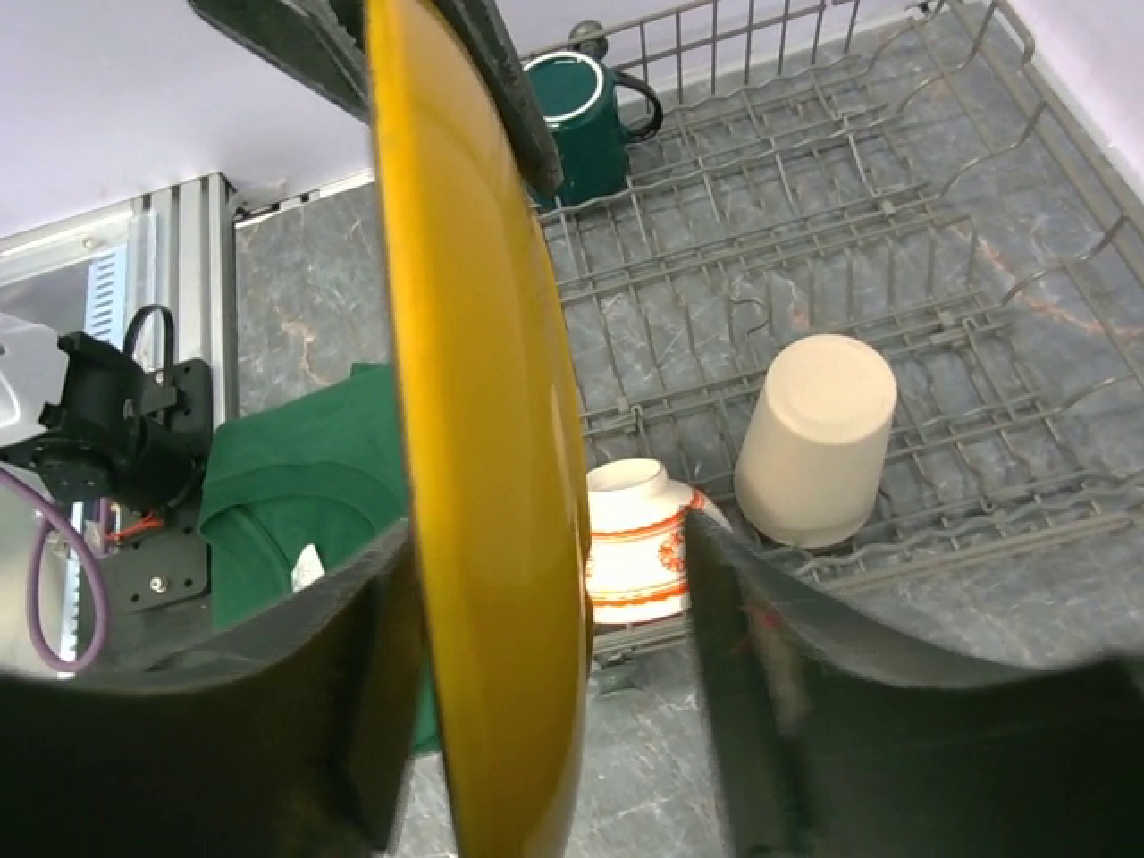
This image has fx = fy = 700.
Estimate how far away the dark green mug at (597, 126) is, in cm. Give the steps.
True span ~ 9.7 cm
Edge pixels: (590, 58), (604, 193)
Span in the image = sqrt((604 - 590)**2 + (193 - 58)**2) = 136 px
Distance = focal length * true span / span in the image = 700 * 9.7 / 136 = 49.9 cm
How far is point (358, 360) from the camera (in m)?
0.555
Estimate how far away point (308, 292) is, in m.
0.592
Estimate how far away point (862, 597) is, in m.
0.427
